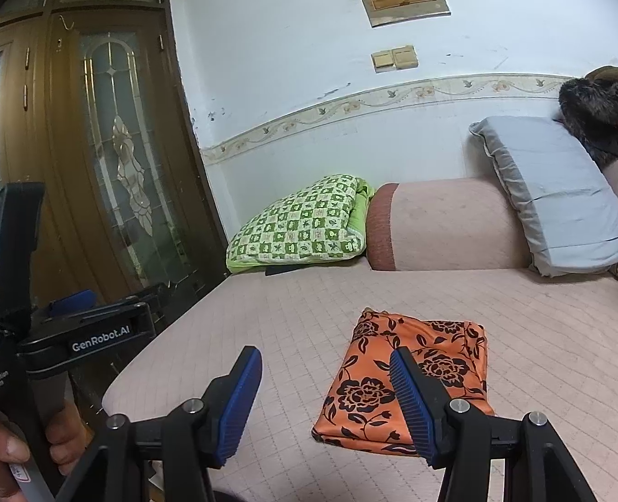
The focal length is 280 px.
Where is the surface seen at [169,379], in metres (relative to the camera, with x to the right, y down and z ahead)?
(-0.329, 0.289, 0.542)

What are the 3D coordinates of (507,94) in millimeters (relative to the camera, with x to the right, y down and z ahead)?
(695, -584, 696)

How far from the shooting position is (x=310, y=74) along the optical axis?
3.344 feet

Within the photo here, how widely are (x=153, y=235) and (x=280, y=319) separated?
31.89 inches

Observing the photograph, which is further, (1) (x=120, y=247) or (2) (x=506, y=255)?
(1) (x=120, y=247)

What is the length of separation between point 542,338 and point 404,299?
1.125 feet

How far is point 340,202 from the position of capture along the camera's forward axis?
2.983 feet

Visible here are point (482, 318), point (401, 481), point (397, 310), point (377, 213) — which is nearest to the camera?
point (401, 481)

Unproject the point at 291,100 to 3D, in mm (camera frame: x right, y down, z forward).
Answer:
(-83, -663, 1108)

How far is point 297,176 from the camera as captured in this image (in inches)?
48.86

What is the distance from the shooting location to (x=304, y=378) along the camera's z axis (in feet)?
1.542

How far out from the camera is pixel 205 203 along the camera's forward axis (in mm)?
1398

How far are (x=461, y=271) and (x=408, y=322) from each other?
33.1 centimetres

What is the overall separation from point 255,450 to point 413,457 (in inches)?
8.89

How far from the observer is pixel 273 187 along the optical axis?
1331mm

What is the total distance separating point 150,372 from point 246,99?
1215 mm

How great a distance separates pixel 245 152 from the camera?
1.321 meters

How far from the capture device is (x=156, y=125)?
111.6 centimetres

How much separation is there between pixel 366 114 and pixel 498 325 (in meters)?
0.887

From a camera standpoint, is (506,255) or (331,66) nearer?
(506,255)

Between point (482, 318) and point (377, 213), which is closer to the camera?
point (482, 318)

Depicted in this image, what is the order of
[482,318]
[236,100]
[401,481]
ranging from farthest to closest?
[236,100], [482,318], [401,481]

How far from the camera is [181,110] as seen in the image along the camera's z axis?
1.233 meters
